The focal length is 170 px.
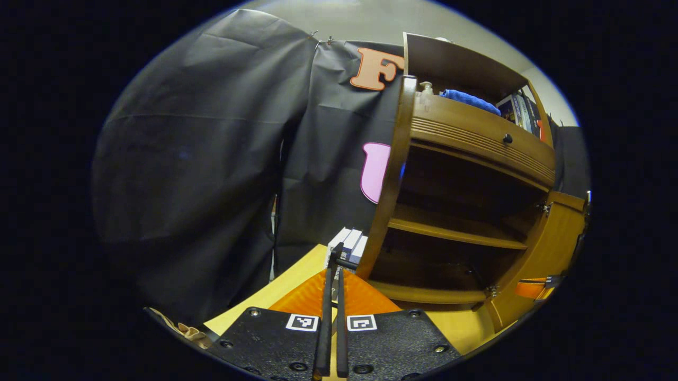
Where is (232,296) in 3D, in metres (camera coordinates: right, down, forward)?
(-0.501, 0.555, 0.529)

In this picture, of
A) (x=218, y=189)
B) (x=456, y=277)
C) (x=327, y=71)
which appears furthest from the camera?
(x=327, y=71)

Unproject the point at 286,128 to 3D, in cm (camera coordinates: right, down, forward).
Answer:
(-19.4, -26.6, 56.2)

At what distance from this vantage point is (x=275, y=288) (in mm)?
450

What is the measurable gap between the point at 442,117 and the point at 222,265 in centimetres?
86.4

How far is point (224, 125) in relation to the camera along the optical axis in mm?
369

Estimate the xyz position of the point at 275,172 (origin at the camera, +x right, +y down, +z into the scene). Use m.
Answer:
(-0.248, -0.088, 0.628)

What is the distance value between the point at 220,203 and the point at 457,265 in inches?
40.86

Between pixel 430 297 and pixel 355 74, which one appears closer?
pixel 430 297

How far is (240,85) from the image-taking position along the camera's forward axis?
35.9 centimetres

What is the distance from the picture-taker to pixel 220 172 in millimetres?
403

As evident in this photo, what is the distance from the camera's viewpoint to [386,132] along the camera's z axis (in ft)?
2.287

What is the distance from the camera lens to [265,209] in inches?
24.96

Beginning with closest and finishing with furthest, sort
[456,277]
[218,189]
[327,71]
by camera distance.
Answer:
1. [218,189]
2. [456,277]
3. [327,71]

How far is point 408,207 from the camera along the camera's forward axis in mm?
613

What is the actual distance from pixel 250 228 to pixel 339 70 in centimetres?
93.1

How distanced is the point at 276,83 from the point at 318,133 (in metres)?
0.301

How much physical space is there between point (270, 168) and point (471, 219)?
84.0cm

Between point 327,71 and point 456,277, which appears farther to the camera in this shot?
point 327,71

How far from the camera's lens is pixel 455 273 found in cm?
54.3

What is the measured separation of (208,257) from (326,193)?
1.872ft

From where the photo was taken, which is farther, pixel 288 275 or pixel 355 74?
pixel 355 74

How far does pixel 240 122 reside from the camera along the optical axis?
409 mm
